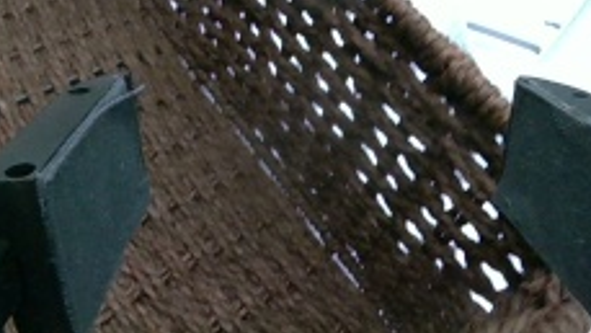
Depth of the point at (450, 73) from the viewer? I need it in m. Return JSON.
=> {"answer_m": 0.137}
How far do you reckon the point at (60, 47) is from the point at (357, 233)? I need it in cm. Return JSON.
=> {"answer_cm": 16.4}
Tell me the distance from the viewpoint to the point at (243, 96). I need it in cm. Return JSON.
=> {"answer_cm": 24.3}
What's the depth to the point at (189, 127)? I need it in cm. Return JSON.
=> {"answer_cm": 25.1}
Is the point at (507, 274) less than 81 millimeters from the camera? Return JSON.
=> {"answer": false}
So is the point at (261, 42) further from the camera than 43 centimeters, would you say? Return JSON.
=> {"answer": false}
